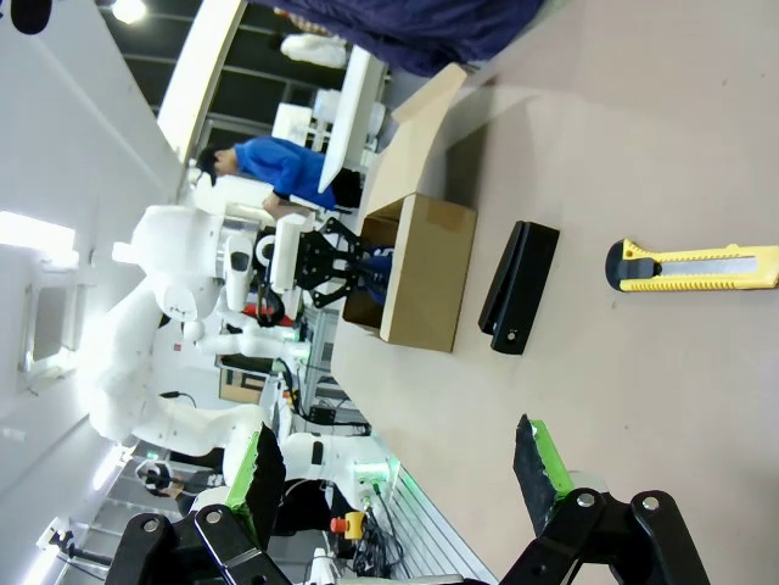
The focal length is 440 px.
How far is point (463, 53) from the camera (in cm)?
61.6
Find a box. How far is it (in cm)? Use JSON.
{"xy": [429, 230], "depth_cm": 52.1}
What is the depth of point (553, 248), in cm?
38.2
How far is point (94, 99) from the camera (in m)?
2.46
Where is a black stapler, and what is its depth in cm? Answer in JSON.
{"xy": [513, 301], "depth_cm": 39.1}
